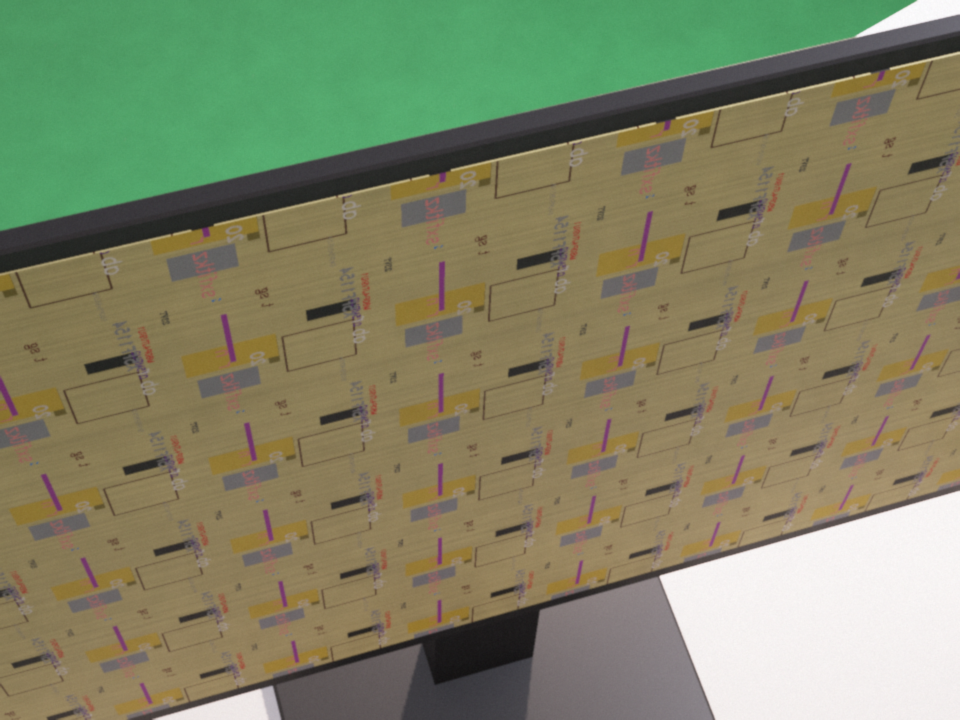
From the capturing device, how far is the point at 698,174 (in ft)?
1.609

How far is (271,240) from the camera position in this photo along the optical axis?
453 millimetres

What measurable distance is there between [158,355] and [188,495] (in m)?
0.095

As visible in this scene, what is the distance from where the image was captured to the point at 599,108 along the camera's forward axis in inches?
17.79

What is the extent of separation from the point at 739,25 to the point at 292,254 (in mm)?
1856

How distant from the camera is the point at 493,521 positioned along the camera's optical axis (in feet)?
2.185

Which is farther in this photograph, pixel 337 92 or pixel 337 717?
pixel 337 92

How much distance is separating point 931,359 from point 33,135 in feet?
5.411

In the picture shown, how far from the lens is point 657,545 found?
0.747 m

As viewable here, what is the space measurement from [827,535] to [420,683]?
9.78 inches

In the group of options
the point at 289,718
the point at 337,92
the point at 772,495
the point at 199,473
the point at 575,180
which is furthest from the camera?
the point at 337,92

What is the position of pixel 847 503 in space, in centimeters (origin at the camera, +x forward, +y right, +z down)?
(77.6, 17.8, 7.0)

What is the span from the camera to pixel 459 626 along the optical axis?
760 mm

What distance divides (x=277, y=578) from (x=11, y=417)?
0.608 feet

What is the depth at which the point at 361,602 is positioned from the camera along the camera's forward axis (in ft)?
2.287

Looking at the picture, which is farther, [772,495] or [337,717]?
[337,717]

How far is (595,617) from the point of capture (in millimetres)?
872

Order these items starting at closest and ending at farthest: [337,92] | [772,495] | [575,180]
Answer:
[575,180]
[772,495]
[337,92]

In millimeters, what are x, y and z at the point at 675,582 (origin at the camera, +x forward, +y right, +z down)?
(894, 109, 125)

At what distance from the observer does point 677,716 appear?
0.845 meters

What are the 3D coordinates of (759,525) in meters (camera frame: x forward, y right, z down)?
(0.765, 0.134, 0.079)

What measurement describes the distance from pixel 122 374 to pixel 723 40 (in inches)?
71.92
